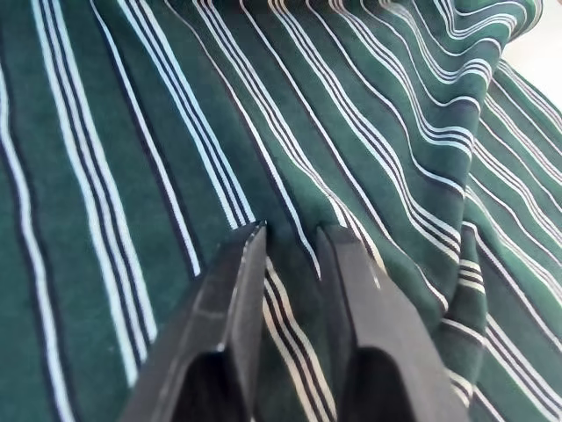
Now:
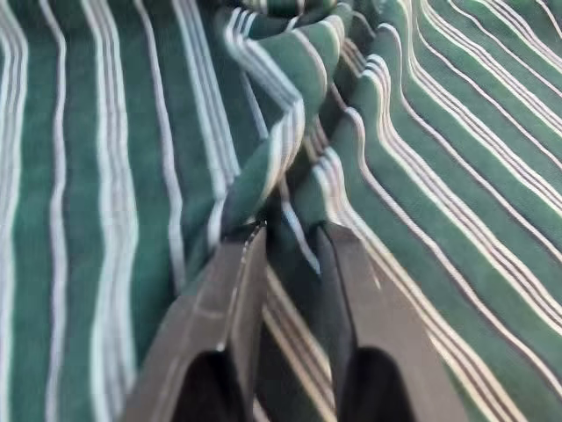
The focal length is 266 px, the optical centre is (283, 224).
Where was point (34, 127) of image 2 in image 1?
out of view
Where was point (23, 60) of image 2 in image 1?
out of view
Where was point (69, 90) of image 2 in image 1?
out of view
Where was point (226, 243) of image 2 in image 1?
on the gripper
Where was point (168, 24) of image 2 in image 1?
out of view
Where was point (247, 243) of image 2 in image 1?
on the gripper
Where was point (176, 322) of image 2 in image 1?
on the gripper
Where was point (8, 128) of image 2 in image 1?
out of view
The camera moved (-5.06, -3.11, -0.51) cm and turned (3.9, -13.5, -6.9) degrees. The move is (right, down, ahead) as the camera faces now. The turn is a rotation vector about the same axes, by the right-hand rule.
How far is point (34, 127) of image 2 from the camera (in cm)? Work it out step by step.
Same point in image 1: out of view, so can't triangulate
Depth by eye: about 11.2 cm
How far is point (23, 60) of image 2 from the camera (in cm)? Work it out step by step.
Same point in image 1: out of view, so can't triangulate
Depth by eye: about 12.0 cm
